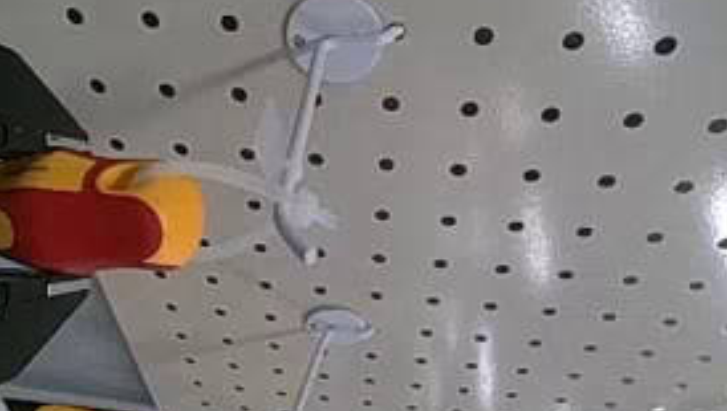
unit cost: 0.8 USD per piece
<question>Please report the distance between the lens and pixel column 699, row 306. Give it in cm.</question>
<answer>About 28.1 cm</answer>
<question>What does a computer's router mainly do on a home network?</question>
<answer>Directs data between devices and the internet</answer>
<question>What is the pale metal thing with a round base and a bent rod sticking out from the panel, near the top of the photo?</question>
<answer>It is a hook mounted on the pegboard.</answer>
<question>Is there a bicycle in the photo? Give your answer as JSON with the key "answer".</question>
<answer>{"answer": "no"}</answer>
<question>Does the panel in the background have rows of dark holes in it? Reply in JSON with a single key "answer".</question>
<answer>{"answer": "yes"}</answer>
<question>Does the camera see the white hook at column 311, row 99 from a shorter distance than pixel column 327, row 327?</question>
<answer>Yes</answer>
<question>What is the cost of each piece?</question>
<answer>0.8 USD</answer>
